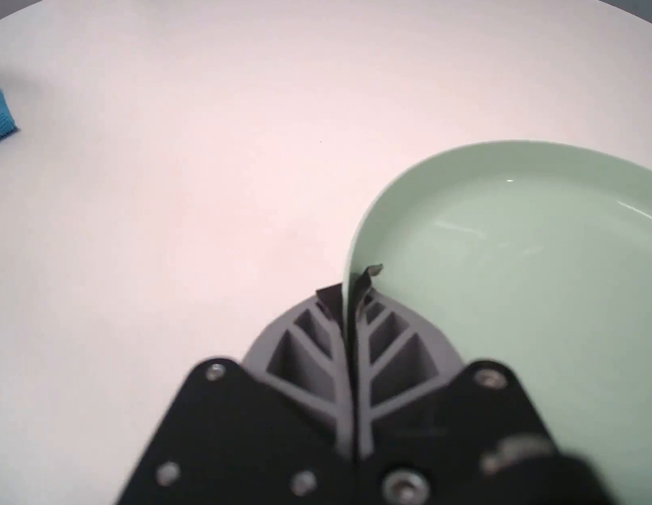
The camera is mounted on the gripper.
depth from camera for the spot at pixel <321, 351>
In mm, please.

about 99 millimeters

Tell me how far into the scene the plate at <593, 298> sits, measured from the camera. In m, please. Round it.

about 0.14 meters

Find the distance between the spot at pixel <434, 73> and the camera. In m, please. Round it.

about 0.28 meters

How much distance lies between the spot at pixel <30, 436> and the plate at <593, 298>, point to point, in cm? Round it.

about 20 centimeters

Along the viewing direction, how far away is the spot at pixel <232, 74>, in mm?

about 277 millimeters

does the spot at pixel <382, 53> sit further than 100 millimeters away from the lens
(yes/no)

yes

